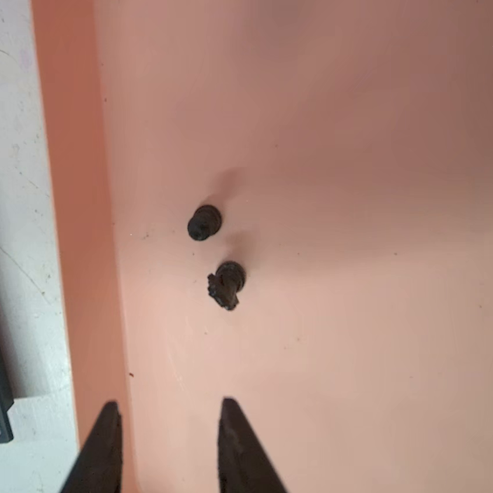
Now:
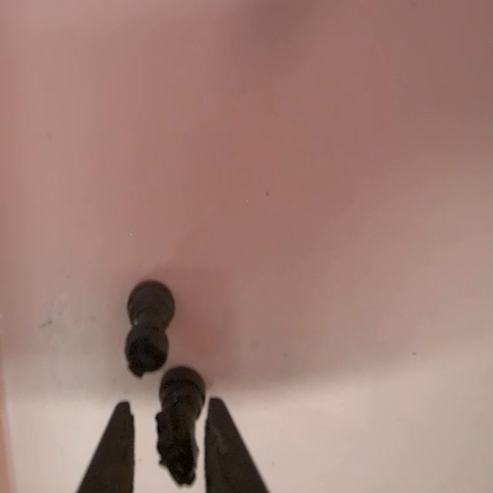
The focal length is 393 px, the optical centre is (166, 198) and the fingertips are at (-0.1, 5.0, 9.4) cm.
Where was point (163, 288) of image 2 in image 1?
[213, 207]
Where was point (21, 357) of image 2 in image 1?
[131, 259]
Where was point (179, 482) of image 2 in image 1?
[221, 305]
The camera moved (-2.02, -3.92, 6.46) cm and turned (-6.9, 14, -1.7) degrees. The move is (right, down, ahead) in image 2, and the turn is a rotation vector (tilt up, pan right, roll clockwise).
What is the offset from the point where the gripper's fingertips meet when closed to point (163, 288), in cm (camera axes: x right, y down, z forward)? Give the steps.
Same point in image 1: (213, 207)
Lens distortion: small
With the camera's turn undone = (213, 207) rotated by (6.9, -14, 1.7) degrees = (117, 159)
Parallax in y = 159 − 288 = -129 px
Pixels from centre = 159 − 198 = -39 px
Depth = (focal length × move down − pixels from centre × move ahead) / parallax = (393 × (-3.92) − (-39) × 6.46) / (-129) = (-1540.56 − (-251.94)) / (-129) = -1288.62 / (-129) = 10.0 cm
Right of the camera ≈ -0.1 cm
Down from the camera ≈ 2.1 cm
Offset = (right, down, depth) − fingertips = (-0.1, 2.1, 10.0) − (-0.1, 5.0, 9.4) = (0.0, -2.9, 0.6) cm
Is that point where the fingertips would close? no
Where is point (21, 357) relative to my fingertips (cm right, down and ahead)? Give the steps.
Same point in image 1: (131, 259)
Lens distortion: small
With the camera's turn undone = (131, 259) rotated by (6.9, -14, 1.7) degrees = (30, 210)
Parallax in y = 210 − 357 = -147 px
Pixels from centre = 210 − 198 = 12 px
Depth = (focal length × move down − pixels from centre × move ahead) / parallax = (393 × (-3.92) − 12 × 6.46) / (-147) = (-1540.56 − 77.52) / (-147) = -1618.08 / (-147) = 11.0 cm
Right of the camera ≈ -4.1 cm
Down from the camera ≈ 4.2 cm
Offset = (right, down, depth) − fingertips = (-4.1, 4.2, 11.0) − (-0.1, 5.0, 9.4) = (-4.0, -0.8, 1.6) cm
Is that point where the fingertips would close? no
